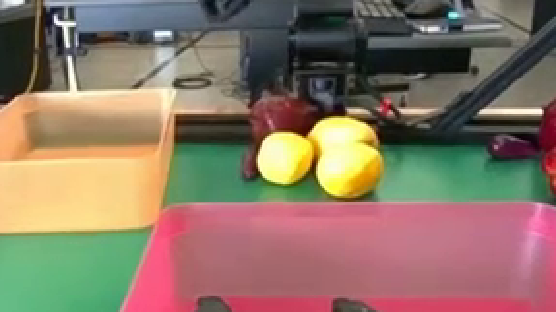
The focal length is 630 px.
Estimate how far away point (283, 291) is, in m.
0.44
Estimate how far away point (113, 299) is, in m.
0.45
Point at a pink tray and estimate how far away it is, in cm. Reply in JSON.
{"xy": [489, 276], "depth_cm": 42.1}
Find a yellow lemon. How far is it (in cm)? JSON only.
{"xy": [283, 159], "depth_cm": 62.0}
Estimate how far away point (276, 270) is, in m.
0.43
